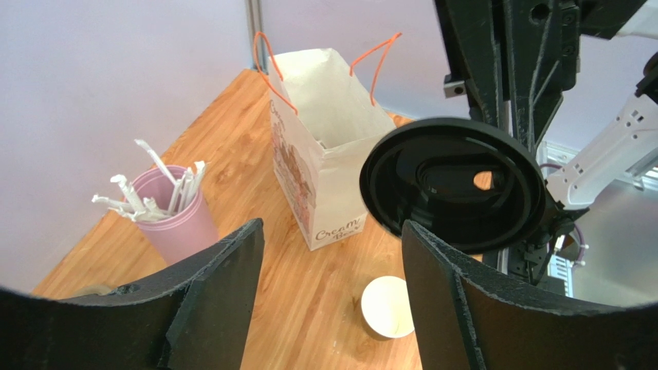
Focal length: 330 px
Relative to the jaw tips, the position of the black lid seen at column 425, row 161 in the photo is higher.
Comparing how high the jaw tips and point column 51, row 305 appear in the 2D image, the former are higher.
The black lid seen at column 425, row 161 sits 0.064 m from the gripper's fingertips.
